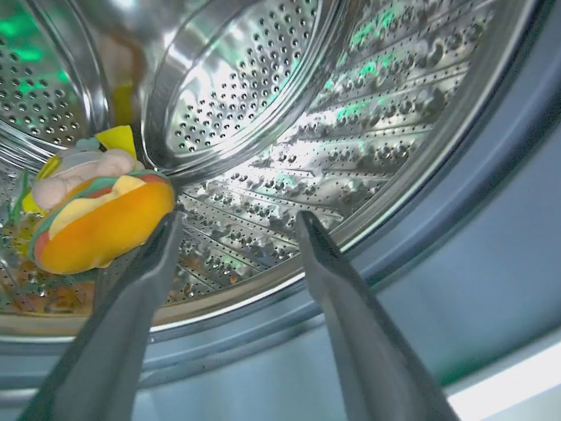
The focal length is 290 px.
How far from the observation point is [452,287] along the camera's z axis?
5.62 inches

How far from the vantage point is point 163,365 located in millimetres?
168

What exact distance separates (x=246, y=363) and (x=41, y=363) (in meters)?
0.112

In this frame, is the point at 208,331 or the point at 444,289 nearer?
the point at 444,289

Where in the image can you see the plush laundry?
[101, 219]

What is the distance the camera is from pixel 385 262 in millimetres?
164

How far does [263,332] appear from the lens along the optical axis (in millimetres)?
179

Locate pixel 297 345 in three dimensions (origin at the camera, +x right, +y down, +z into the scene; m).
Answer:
(0.009, 0.080, 0.171)

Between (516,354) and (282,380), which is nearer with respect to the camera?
(516,354)

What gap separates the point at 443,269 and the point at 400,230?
1.05 inches

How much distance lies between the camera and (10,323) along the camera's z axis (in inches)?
5.42

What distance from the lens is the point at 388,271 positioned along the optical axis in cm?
16.3

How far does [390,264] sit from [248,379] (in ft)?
0.336

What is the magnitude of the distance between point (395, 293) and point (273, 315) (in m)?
0.072

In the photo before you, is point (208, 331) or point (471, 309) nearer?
point (471, 309)

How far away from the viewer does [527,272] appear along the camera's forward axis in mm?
123

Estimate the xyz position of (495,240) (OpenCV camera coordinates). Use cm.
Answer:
(9.3, 1.3, 13.3)

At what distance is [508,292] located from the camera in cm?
12.7
